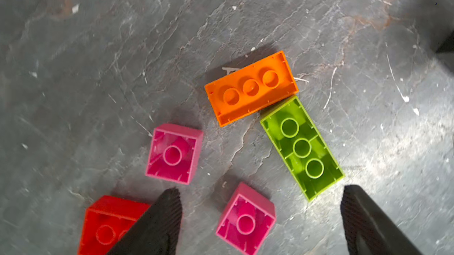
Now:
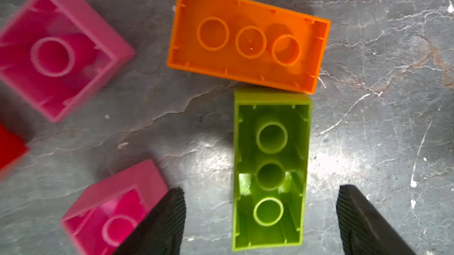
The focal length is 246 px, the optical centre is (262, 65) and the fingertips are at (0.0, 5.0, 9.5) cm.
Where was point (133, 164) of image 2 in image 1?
[235, 189]
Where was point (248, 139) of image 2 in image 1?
[279, 136]
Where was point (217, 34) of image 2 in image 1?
[234, 96]
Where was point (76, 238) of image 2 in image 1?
[227, 240]
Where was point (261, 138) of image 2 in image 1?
[284, 131]
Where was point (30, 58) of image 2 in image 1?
[164, 162]
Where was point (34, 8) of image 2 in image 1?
[155, 139]
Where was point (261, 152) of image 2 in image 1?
[289, 138]
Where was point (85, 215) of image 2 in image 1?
[225, 226]
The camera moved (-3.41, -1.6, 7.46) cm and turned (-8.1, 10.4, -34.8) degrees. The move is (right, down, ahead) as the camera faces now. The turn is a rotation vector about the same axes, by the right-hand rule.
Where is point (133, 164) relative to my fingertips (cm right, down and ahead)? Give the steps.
Same point in image 1: (235, 189)
Lens distortion: small
Corrected for the turn = (235, 189) rotated by (8.1, -10.4, 34.8) degrees = (136, 106)
Shift in y = 106 - 164 = -58 px
Pixels from centre = 106 - 65 = 41 px
Depth = (focal length · move down - pixels from centre · move ahead) / shift = (246 · (-1.6) - 41 · 7.46) / (-58) = (-393.6 - 305.86) / (-58) = -699.46 / (-58) = 12.1 cm
Right of the camera ≈ -6.3 cm
Down from the camera ≈ 4.5 cm
From the fingertips = (right, down, depth) - fingertips = (-6.3, 4.5, 12.1) - (0.0, 5.0, 9.5) = (-6.3, -0.5, 2.6) cm
Would closing now pinch that exact spot? no
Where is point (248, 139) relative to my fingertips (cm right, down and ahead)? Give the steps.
Same point in image 1: (279, 136)
Lens distortion: small
Corrected for the turn = (279, 136) rotated by (8.1, -10.4, 34.8) degrees = (204, 86)
Shift in y = 86 - 139 = -53 px
Pixels from centre = 86 - 65 = 21 px
Depth = (focal length · move down - pixels from centre · move ahead) / shift = (246 · (-1.6) - 21 · 7.46) / (-53) = (-393.6 - 156.66) / (-53) = -550.26 / (-53) = 10.4 cm
Right of the camera ≈ -0.6 cm
Down from the camera ≈ 2.9 cm
From the fingertips = (right, down, depth) - fingertips = (-0.6, 2.9, 10.4) - (0.0, 5.0, 9.5) = (-0.6, -2.1, 0.9) cm
Would closing now pinch that exact spot? no
